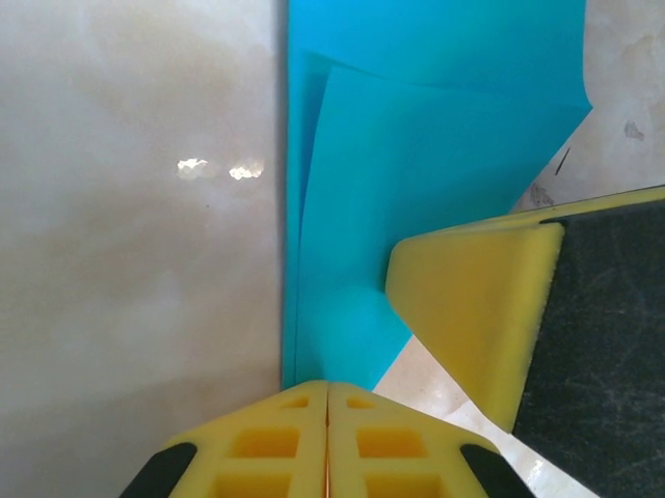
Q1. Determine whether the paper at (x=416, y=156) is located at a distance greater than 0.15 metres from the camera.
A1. no

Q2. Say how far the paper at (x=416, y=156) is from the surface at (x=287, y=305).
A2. Approximately 4.5 centimetres.

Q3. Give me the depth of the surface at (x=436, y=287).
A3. Somewhere near 7.6 centimetres.

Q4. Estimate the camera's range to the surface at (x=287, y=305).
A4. The surface at (x=287, y=305) sits about 8.5 centimetres away.

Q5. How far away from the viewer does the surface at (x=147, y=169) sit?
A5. Depth: 6.9 centimetres.

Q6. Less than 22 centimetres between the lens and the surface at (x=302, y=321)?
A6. yes

